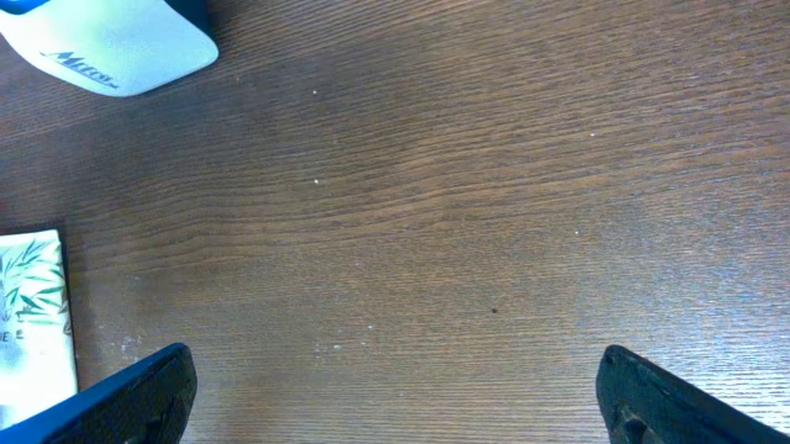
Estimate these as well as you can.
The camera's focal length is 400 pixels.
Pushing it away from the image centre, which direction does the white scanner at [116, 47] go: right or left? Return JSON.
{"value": "left"}
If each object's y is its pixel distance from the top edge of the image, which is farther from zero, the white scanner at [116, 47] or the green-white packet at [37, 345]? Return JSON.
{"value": "the green-white packet"}
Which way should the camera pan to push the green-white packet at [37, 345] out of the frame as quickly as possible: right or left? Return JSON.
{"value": "right"}
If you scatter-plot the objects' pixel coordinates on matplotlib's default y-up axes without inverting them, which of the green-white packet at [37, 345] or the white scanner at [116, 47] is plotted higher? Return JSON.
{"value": "the green-white packet"}
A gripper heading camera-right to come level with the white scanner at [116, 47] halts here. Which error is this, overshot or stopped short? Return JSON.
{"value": "overshot"}
